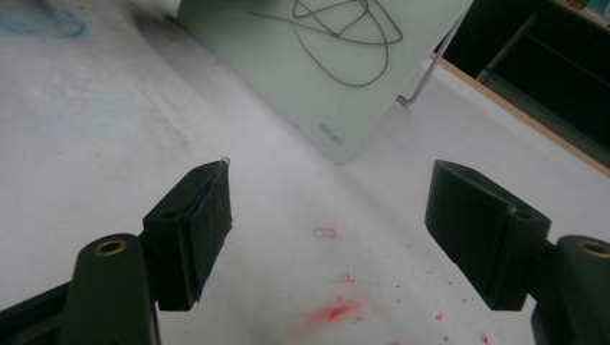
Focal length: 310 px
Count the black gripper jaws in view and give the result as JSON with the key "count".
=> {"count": 2}
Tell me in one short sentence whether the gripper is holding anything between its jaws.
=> No, the space between the jaws is empty.
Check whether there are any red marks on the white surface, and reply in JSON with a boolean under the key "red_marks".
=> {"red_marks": true}
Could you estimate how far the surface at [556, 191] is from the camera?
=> I'd estimate 11.6 in.
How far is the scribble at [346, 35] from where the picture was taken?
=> The scribble at [346, 35] sits about 8.2 in away.
